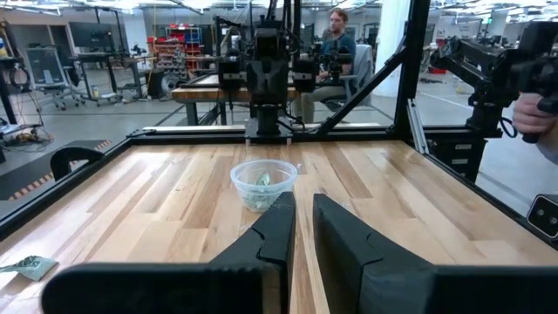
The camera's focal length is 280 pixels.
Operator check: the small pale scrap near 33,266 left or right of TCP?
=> Left.
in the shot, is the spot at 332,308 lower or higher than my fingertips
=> Lower.
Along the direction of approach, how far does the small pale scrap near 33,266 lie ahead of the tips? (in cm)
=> 16.4 cm.
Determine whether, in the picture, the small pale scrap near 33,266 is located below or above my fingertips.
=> Below.
